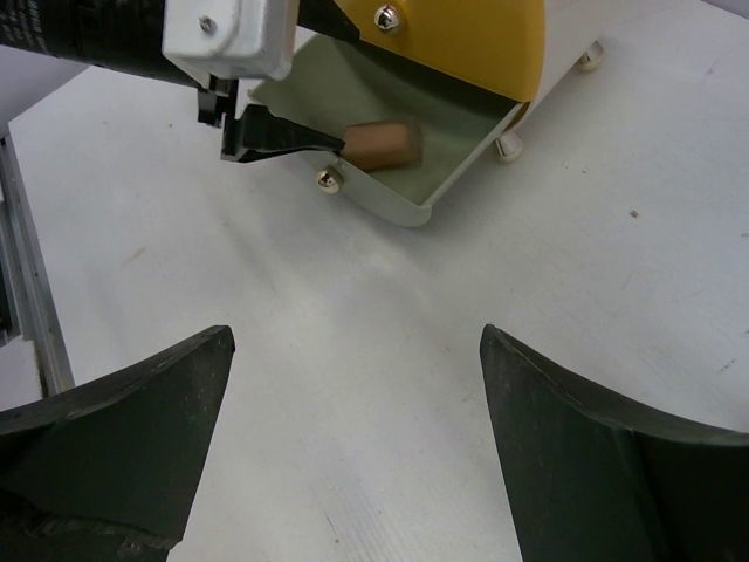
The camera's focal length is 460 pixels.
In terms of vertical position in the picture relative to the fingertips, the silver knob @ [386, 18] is further up.
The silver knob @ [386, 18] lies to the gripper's right.
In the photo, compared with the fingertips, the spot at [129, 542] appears lower.
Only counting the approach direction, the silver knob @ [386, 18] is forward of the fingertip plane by 27.1 centimeters.
